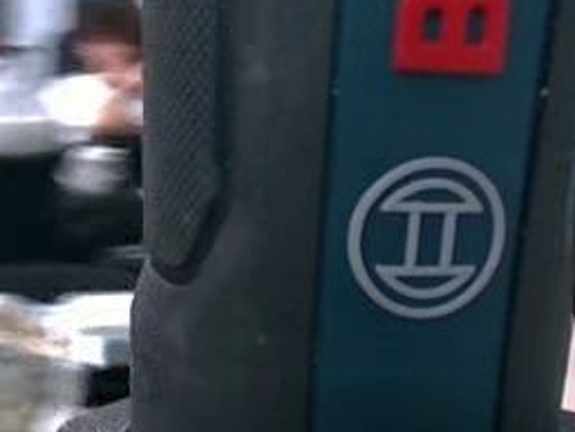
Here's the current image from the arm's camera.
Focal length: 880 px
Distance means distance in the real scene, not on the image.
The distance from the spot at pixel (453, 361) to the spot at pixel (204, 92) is 2.6 cm.
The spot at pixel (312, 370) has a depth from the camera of 6.3 cm.
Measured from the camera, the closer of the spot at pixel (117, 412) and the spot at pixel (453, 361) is the spot at pixel (453, 361).
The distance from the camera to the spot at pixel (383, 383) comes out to 6.4 cm.
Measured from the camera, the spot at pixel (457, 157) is 6.2 cm away.
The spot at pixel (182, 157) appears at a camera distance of 6.5 cm.
